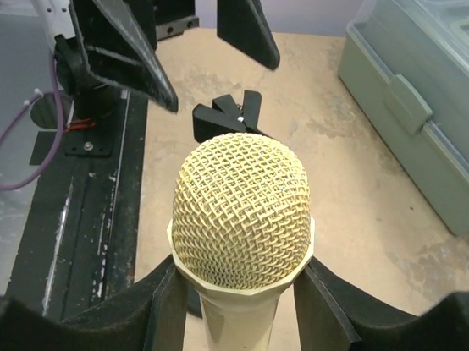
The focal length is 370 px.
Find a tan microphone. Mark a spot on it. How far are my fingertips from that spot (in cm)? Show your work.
Where the fingertips would meet: pixel (241, 259), depth ≈ 14.6 cm
Tan microphone: pixel (240, 232), depth ≈ 9.9 cm
Ahead = object depth - fingertip depth = 9.9 - 14.6 = -4.7 cm
Right of the fingertips ≈ 0.0 cm
Down from the fingertips ≈ -1.9 cm
Straight-line distance = √(ahead² + right² + down²) = √((-4.7)² + 0.0² + (-1.9)²) = 5.1 cm
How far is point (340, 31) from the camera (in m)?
0.862
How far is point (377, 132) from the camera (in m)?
0.694
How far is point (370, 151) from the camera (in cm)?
66.4
